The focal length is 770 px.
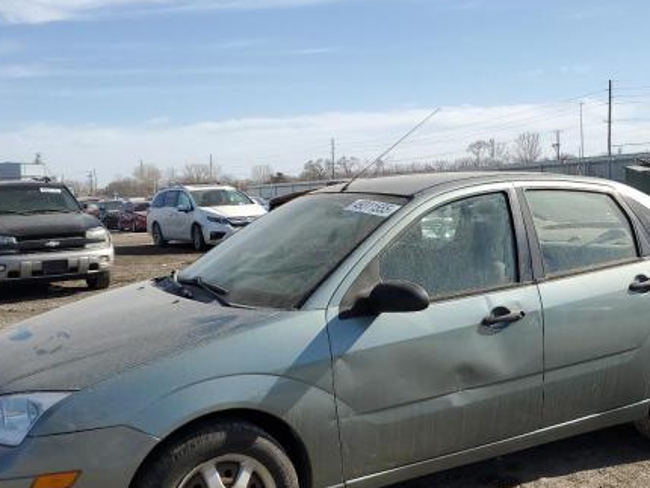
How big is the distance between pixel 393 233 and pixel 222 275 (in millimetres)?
984

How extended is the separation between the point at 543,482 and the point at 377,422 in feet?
4.28

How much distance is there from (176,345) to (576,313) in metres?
2.05

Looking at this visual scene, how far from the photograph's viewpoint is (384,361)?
3.37 m

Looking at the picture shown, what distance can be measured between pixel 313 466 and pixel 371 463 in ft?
0.95

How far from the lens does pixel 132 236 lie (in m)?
31.1

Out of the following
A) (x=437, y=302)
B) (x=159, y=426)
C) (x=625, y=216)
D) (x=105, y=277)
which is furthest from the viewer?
(x=105, y=277)

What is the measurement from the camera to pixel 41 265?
11.2 meters

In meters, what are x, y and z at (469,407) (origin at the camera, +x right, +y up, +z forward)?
(0.68, -0.77, 3.60)

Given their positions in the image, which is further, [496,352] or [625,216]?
[625,216]

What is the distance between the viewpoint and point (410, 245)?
3663 mm

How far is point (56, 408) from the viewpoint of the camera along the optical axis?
2908mm

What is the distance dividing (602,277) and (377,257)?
136cm

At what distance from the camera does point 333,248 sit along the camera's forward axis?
3705 mm

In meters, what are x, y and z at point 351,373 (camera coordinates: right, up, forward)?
(0.11, -0.56, 3.31)

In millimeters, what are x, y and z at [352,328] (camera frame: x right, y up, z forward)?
(123, -371, 3355)

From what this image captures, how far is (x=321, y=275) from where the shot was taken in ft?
11.6

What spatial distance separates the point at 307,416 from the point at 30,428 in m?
1.08

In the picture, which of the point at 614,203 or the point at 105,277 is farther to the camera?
the point at 105,277

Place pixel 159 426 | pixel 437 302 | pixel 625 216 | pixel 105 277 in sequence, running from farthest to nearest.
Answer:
pixel 105 277, pixel 625 216, pixel 437 302, pixel 159 426

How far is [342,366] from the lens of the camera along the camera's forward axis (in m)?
3.29

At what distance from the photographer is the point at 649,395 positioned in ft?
14.0

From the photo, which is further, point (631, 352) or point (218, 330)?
point (631, 352)
